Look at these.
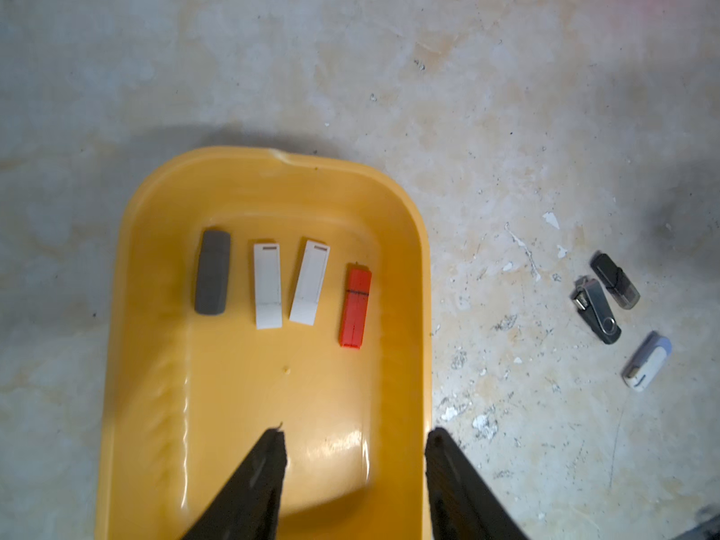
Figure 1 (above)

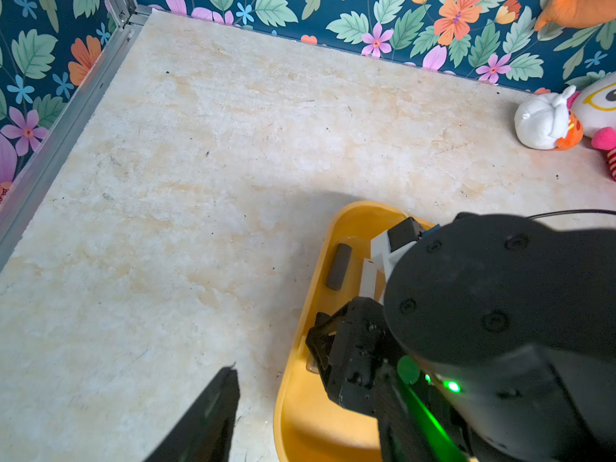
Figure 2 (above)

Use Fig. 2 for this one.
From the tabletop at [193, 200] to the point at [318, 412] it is 0.27 metres.
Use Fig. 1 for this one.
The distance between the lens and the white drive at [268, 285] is 0.21 metres.
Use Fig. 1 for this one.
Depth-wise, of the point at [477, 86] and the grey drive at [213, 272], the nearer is the grey drive at [213, 272].
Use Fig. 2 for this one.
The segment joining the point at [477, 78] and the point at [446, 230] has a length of 0.60 metres.
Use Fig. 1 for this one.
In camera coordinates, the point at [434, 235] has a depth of 0.25 metres.
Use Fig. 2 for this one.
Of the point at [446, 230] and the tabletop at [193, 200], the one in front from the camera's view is the point at [446, 230].
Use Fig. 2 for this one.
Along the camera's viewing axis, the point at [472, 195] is 0.39 metres out.
